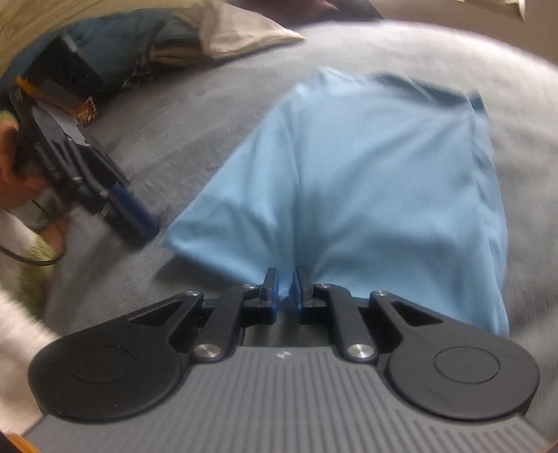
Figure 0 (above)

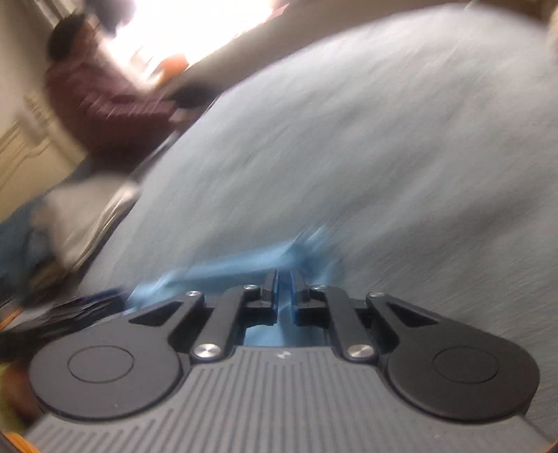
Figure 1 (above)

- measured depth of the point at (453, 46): 281 mm
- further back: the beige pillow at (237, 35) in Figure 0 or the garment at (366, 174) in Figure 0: the beige pillow
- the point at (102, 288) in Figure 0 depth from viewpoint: 166 mm
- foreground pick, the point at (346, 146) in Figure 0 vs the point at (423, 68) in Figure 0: the point at (346, 146) in Figure 0
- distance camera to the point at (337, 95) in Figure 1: 335 mm
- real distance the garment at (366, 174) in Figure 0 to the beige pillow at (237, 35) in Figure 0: 541 mm
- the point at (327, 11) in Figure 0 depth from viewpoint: 773 mm
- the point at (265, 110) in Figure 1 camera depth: 443 mm
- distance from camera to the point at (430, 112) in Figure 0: 199 mm
